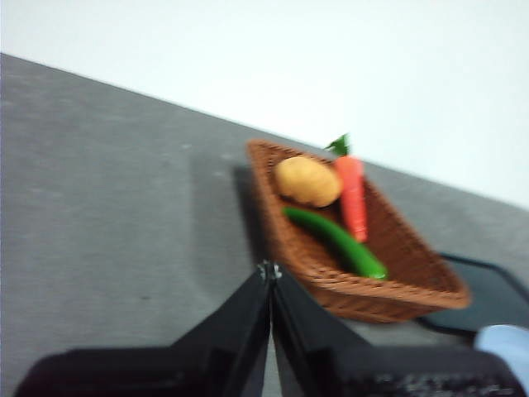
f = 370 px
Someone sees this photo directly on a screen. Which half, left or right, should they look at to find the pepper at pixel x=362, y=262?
right
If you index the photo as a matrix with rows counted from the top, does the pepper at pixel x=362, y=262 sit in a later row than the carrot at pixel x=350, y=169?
yes
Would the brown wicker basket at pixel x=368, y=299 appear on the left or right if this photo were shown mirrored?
left
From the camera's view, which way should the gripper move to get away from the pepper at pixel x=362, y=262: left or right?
left
